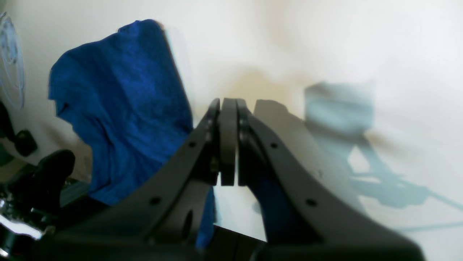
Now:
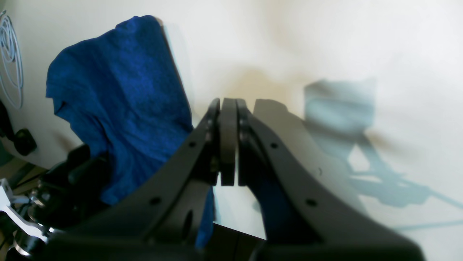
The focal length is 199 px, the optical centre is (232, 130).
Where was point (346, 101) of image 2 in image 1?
[346, 102]
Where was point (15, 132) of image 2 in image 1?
[16, 133]
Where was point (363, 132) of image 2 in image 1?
[363, 133]
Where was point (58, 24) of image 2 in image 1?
[59, 25]
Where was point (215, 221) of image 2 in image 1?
[215, 222]
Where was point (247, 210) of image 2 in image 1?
[247, 211]
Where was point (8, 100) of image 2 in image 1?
[8, 101]
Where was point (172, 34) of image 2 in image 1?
[173, 36]
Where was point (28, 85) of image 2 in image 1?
[29, 87]
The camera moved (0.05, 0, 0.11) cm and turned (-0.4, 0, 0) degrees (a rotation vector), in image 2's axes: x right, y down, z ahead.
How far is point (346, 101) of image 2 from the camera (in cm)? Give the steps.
Match in image 1: (346, 102)
Lens distortion: small
Without the rotation = (346, 102) rotated by (0.4, 0, 0) degrees = (346, 101)
Shift in x = 346 - 346 = 0 px, too small to triangulate
Estimated depth: about 13.6 cm
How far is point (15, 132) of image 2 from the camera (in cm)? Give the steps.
Match in image 1: (16, 133)
Lens distortion: small
Without the rotation = (16, 133) rotated by (0.4, 0, 0) degrees = (16, 132)
Shift in x = 16 - 15 = 1 px, too small to triangulate
Estimated depth: about 56.1 cm
